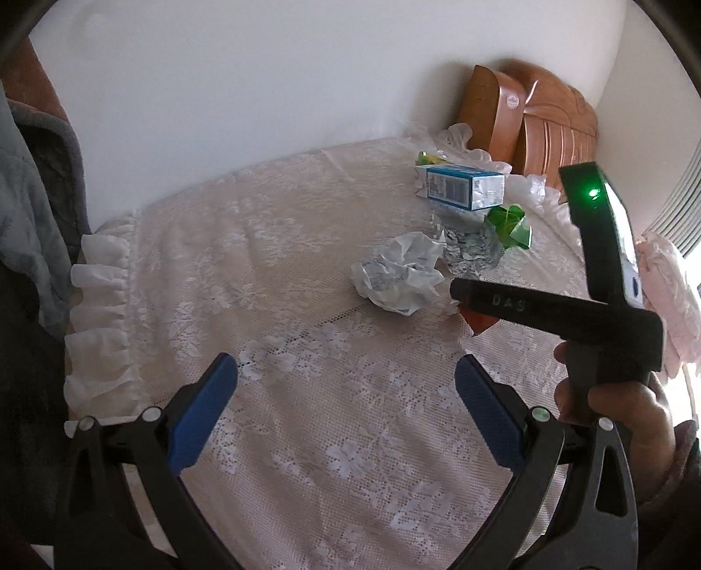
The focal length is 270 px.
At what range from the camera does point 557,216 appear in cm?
33.8

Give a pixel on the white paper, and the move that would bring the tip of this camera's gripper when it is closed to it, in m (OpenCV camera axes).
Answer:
(399,276), offset (0.043, -0.042, 0.082)

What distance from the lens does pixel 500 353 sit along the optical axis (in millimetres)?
218

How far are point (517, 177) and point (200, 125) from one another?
48.8 cm

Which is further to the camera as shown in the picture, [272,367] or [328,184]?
[328,184]

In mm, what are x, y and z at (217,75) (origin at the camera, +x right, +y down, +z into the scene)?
(-168, -276, 243)

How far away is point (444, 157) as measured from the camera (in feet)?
1.27

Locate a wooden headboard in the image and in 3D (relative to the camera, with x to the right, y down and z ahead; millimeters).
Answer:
[539, 123], at (515, -430, 476)

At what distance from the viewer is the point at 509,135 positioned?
449 millimetres

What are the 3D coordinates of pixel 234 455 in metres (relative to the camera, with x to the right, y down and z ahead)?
(-0.080, 0.122, 0.154)

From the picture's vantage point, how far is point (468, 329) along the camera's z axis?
231 mm

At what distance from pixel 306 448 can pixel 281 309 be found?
0.384 ft

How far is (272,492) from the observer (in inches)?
5.67

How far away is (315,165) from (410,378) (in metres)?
0.32

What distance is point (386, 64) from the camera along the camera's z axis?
1.102ft

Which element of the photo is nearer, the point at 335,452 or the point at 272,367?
the point at 335,452

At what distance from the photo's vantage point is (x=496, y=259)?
243 millimetres

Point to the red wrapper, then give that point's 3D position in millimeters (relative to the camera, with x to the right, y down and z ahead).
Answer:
(480, 322), at (118, 32, 213)

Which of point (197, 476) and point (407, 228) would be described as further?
point (407, 228)

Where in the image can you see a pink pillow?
(670,298)

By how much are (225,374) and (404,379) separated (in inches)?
5.72
